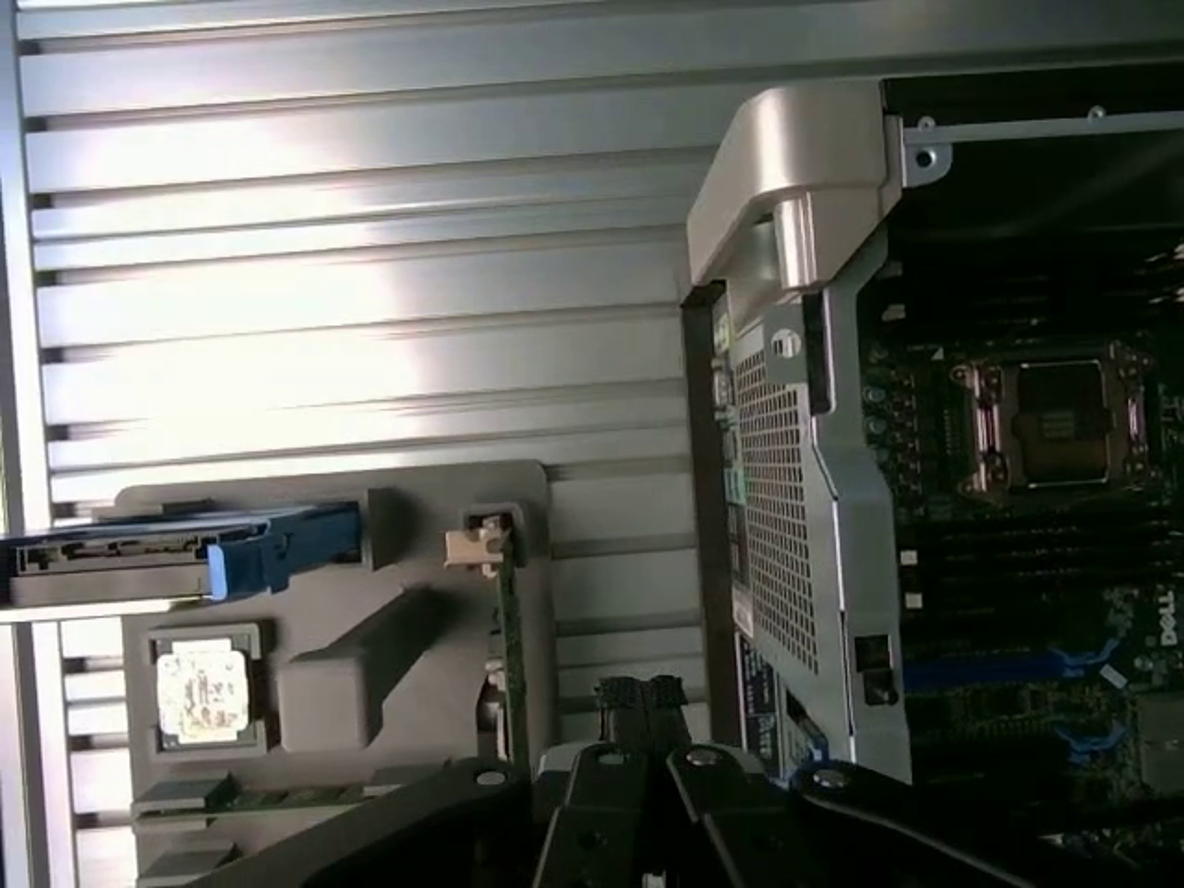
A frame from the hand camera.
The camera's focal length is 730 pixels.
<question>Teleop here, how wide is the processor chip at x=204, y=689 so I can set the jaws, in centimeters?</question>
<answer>~4.5cm.</answer>
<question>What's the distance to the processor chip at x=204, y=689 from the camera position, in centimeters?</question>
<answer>~34.8cm.</answer>
